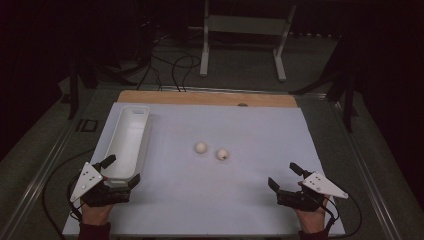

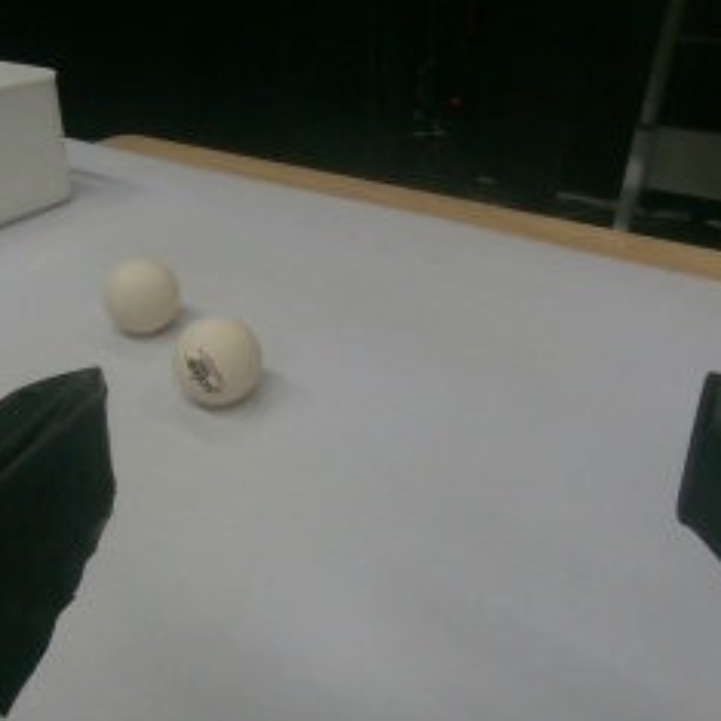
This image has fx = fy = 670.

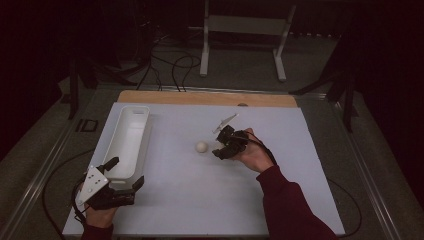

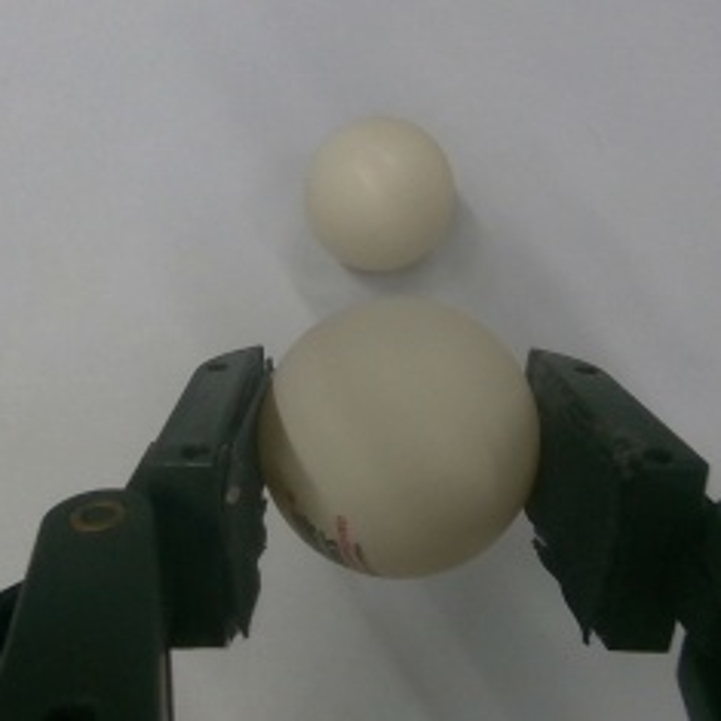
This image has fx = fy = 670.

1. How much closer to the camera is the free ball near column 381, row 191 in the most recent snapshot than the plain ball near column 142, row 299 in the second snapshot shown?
7.0 inches
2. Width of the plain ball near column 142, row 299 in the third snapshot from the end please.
approx. 1.5 inches
